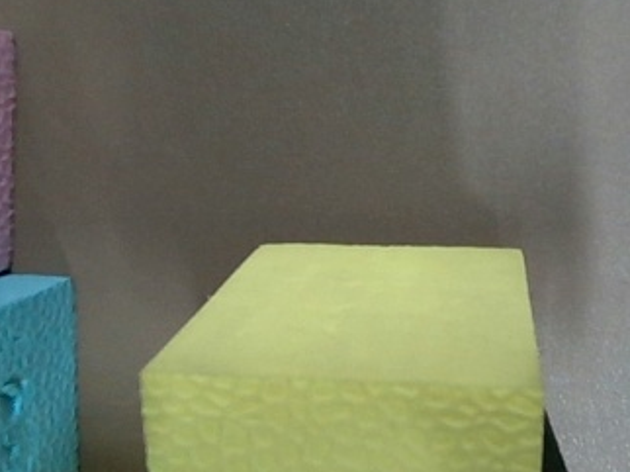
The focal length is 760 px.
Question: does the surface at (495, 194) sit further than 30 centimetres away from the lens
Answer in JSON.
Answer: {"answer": false}

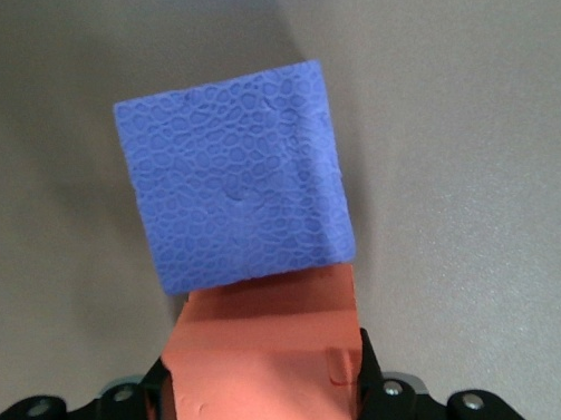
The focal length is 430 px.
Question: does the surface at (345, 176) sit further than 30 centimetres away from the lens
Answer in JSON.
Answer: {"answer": false}

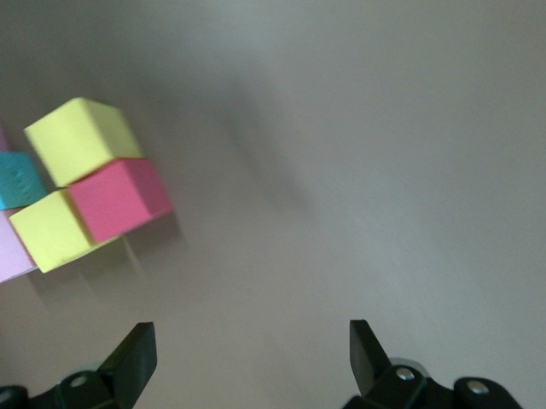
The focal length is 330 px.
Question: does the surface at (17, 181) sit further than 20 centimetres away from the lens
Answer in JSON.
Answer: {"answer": true}

